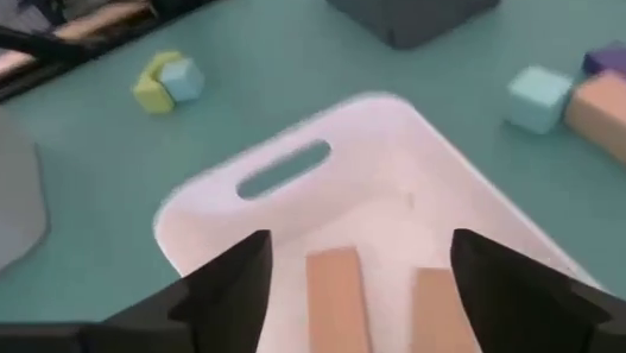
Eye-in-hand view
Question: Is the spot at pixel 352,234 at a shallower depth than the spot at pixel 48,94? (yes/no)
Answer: Yes.

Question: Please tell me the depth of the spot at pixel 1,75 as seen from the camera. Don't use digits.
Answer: Four hundred ninety-four millimetres.

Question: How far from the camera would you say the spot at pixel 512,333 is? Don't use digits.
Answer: Seventy-five millimetres.

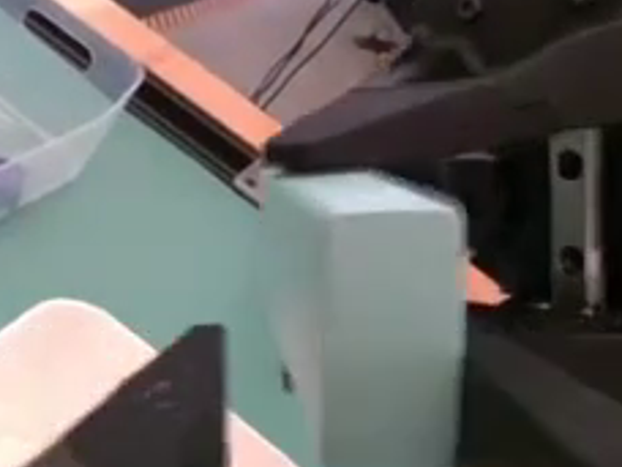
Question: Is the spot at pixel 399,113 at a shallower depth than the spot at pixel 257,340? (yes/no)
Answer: Yes.

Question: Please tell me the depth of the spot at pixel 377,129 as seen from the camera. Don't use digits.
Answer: One hundred forty-one millimetres.

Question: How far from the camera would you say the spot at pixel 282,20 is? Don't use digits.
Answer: Three thousand six hundred twenty-seven millimetres.

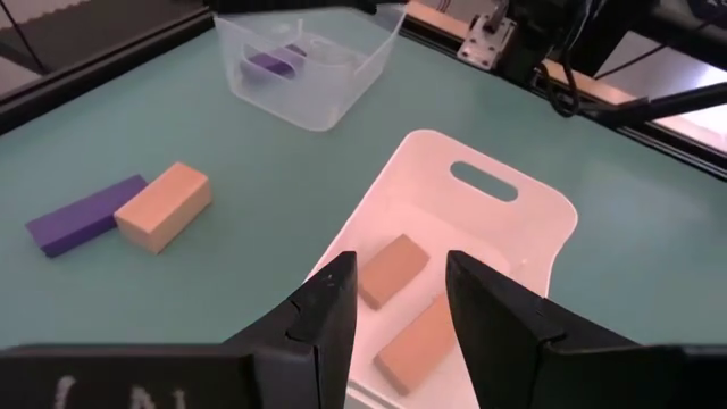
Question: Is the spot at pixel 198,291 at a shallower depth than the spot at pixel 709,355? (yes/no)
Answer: No.

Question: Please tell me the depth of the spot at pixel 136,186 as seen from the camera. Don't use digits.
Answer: Two hundred seventy-six millimetres.

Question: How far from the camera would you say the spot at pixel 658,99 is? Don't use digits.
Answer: Four hundred sixty-three millimetres.

